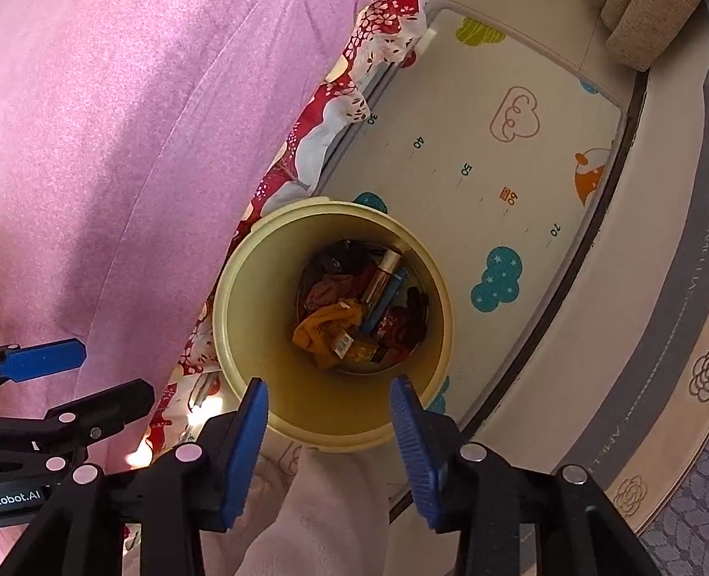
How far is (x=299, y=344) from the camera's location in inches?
21.44

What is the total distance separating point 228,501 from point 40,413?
1.051ft

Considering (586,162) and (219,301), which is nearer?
(219,301)

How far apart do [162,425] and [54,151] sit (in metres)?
0.53

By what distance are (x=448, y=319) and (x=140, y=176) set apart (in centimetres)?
31.9

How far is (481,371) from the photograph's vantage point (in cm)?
62.2

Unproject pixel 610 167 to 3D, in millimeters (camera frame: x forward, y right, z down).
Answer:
(551, 522, -244)

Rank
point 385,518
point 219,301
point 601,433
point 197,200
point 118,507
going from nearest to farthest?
1. point 118,507
2. point 601,433
3. point 197,200
4. point 219,301
5. point 385,518

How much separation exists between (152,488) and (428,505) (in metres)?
0.06

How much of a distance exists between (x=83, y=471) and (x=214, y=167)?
0.29 m

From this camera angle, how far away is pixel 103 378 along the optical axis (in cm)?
29.7

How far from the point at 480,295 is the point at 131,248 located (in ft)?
1.82

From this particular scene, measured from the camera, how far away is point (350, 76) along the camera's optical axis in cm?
41.8

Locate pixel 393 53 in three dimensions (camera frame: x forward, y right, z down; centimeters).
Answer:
(47.3, 6.9, -37.1)

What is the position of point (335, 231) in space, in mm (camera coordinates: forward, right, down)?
(535, -28, -85)

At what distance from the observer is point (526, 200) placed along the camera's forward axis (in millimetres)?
594

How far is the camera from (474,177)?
611 mm

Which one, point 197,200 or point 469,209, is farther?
point 469,209

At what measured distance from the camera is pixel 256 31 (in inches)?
8.97

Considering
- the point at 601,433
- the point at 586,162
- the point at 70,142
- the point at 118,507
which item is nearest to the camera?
the point at 118,507

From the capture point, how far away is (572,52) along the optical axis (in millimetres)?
547

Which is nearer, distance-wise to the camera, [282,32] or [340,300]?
[282,32]

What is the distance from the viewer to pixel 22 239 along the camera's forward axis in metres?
0.18
